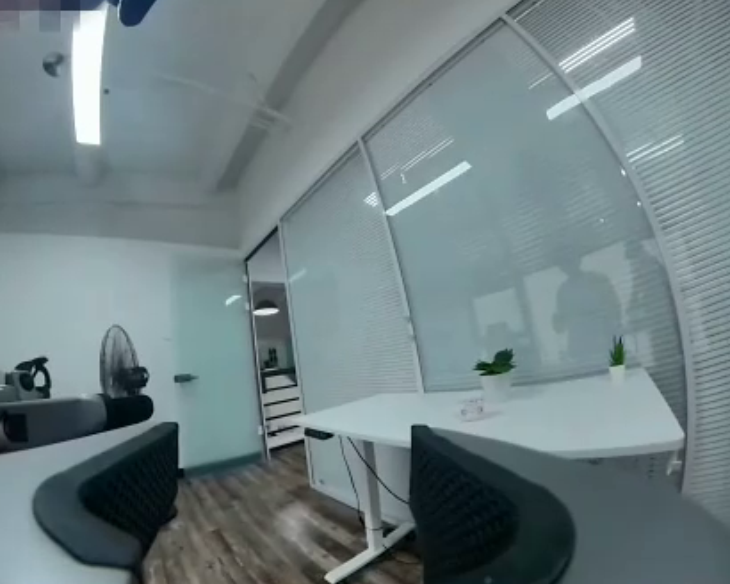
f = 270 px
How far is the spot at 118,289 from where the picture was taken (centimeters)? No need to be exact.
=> 180 cm
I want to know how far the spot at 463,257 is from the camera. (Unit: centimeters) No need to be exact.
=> 121 cm
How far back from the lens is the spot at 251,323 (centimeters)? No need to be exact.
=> 270 cm
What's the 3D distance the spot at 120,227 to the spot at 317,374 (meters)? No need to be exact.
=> 2.43 m
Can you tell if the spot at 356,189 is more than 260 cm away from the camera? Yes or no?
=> No
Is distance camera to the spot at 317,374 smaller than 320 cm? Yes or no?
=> Yes
